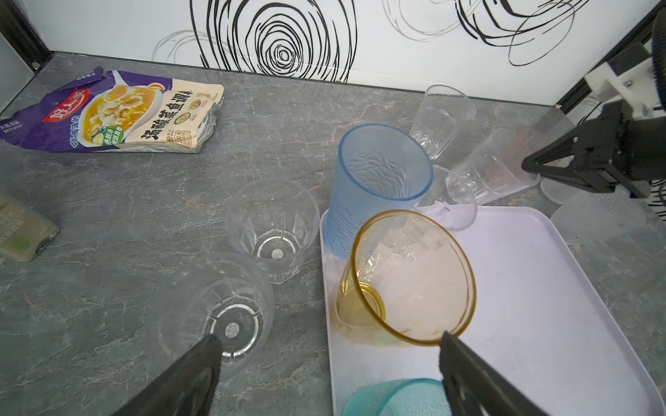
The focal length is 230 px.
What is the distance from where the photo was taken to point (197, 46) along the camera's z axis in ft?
1.504

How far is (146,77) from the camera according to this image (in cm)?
38.7

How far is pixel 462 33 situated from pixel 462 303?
0.567m

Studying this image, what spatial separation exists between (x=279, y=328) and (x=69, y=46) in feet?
2.020

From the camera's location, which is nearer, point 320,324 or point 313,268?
point 320,324

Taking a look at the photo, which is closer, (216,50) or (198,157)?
(198,157)

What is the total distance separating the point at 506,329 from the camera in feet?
0.942

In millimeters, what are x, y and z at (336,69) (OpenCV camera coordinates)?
(13, -295, 521)

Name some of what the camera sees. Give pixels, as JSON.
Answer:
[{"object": "glasses", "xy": [381, 173]}]

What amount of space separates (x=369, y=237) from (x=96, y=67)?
54.6 centimetres

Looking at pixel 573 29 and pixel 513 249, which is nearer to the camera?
pixel 513 249

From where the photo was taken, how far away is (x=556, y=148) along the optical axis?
0.951 feet

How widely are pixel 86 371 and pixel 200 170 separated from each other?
226 mm

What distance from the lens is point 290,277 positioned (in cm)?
27.5

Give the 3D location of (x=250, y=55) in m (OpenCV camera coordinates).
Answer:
(-0.166, -0.300, 0.482)

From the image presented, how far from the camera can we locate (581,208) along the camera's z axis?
0.338 meters

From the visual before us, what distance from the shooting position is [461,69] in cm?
55.0

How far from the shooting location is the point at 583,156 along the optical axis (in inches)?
9.96
